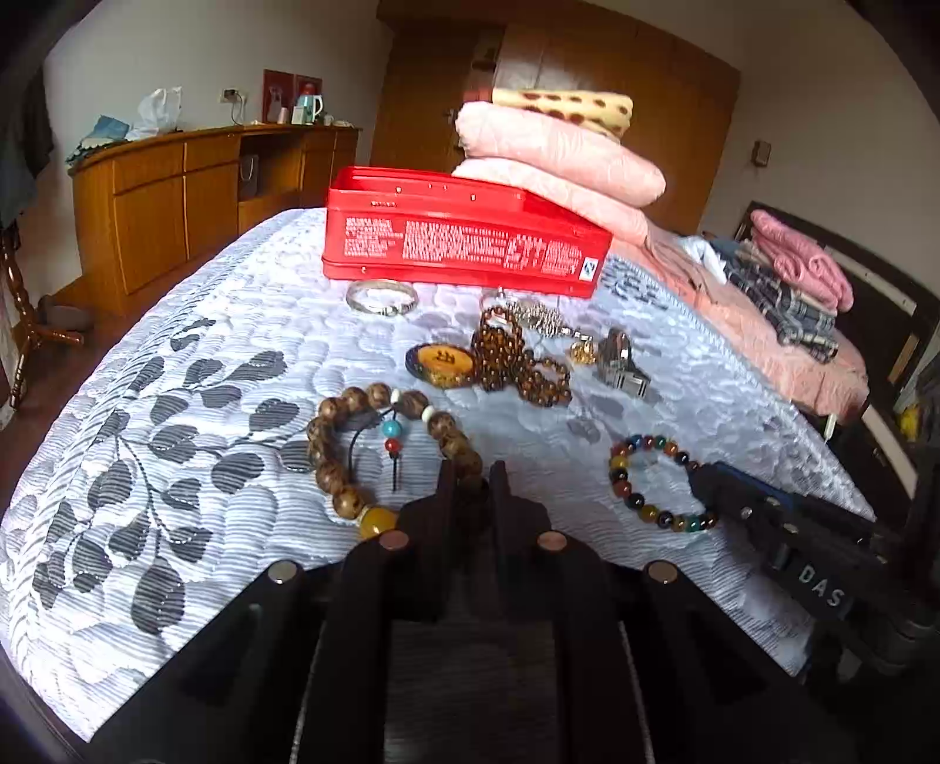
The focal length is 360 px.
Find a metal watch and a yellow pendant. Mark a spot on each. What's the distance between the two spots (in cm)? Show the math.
Metal watch: pixel (623, 365), depth ≈ 20.4 cm
Yellow pendant: pixel (441, 365), depth ≈ 17.8 cm
Difference across the image ≈ 10.6 cm
Depth difference = 20.4 − 17.8 = 2.6 cm
Straight-line distance = √(difference across the image² + depth difference²) = √(10.6² + 2.6²) = 10.9 cm
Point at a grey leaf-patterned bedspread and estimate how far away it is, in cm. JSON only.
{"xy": [177, 412], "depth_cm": 12.1}
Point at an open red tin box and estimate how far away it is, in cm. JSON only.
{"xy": [465, 241], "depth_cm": 25.9}
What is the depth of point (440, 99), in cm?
296.1
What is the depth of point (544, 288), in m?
0.305
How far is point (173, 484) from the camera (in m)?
0.095
